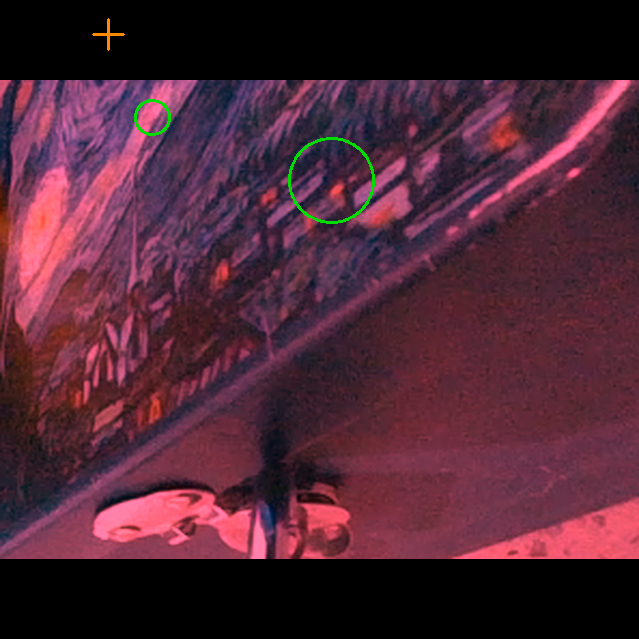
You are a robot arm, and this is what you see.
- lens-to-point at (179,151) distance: 0.108 m.
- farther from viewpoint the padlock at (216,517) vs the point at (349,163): The padlock at (216,517).
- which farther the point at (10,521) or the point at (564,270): The point at (10,521).
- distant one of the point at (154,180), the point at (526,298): The point at (154,180).
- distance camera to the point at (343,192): 0.076 m.
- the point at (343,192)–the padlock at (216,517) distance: 0.051 m.
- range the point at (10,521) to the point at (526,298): 0.089 m.
